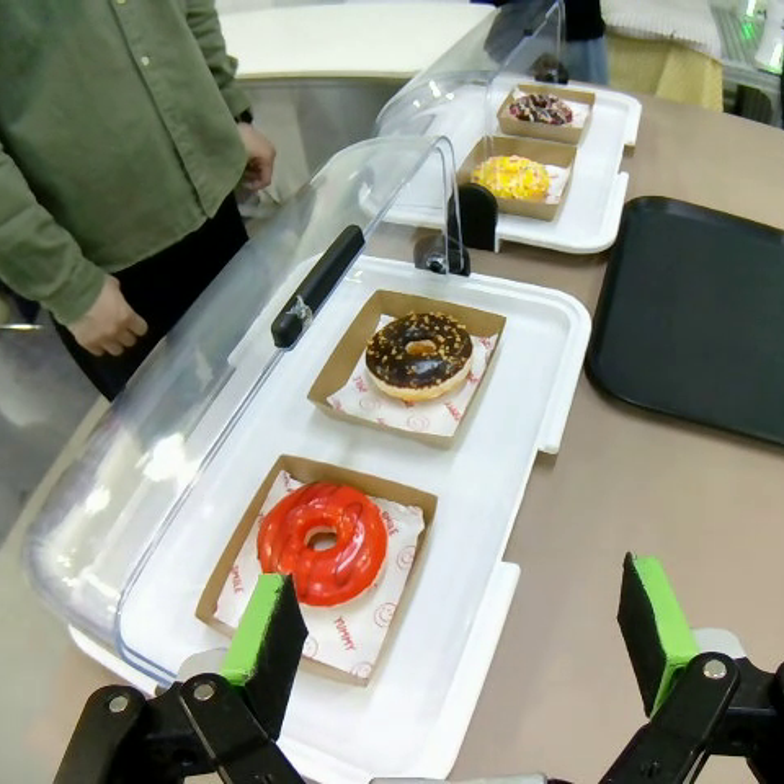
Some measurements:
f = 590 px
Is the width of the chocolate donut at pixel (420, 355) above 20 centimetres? No.
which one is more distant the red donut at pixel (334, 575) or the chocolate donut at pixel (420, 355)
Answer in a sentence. Out of the red donut at pixel (334, 575) and the chocolate donut at pixel (420, 355), the one further from the camera is the chocolate donut.
